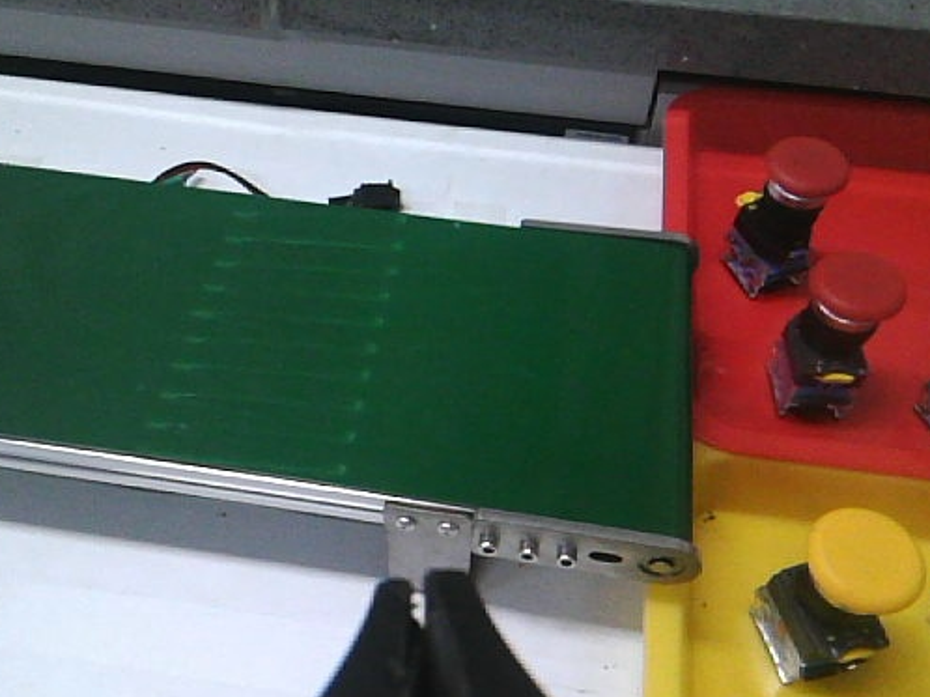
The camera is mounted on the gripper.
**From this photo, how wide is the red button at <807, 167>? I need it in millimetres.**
35 mm

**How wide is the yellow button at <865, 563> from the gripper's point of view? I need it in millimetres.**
35 mm

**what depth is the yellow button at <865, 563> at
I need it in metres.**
0.304 m

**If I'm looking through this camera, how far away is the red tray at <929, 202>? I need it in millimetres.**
518 mm

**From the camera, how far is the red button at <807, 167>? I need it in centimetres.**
42.0 cm

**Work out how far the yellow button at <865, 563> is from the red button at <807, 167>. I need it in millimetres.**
199 mm

